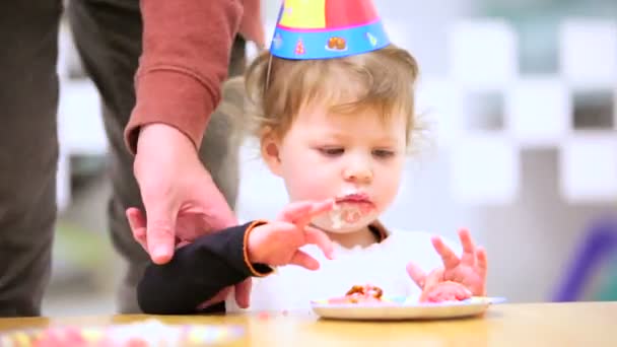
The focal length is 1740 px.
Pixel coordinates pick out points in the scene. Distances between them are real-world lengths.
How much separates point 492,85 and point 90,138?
41.8 inches

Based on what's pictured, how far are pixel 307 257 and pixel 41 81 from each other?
1054 mm

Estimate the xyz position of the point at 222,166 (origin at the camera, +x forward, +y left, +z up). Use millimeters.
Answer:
(2750, 136, 10)

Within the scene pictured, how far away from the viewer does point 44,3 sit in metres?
2.61

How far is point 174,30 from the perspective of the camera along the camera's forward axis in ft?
6.69

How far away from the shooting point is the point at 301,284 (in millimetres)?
2341

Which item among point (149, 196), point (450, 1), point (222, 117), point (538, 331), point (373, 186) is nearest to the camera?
point (538, 331)

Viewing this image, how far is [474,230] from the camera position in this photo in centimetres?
452

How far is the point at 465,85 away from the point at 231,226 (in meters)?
2.64

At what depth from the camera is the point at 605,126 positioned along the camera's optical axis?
471 cm

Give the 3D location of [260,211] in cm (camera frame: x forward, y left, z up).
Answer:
(423, 12, -9)

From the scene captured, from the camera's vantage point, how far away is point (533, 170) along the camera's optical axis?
180 inches

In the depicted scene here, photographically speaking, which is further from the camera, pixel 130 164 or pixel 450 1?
pixel 450 1

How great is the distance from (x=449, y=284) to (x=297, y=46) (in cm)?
50

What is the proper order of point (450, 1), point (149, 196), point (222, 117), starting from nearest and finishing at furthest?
point (149, 196) < point (222, 117) < point (450, 1)

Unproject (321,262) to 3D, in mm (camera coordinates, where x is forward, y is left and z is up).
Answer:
(2325, -17, -119)

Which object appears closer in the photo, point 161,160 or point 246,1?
point 161,160

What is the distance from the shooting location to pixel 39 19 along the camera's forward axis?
8.60 ft

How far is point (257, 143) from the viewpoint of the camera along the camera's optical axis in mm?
2399

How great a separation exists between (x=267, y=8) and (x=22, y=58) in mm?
1909

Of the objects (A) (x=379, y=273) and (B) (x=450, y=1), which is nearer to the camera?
(A) (x=379, y=273)

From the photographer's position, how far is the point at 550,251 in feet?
15.3

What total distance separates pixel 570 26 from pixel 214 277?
2.95m
